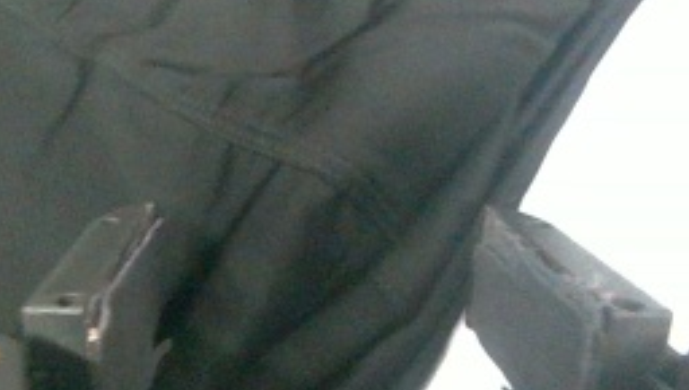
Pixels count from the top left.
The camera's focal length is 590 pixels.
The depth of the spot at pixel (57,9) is 169 mm.
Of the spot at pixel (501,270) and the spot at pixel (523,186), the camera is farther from the spot at pixel (523,186).
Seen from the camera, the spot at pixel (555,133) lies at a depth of 143 mm.
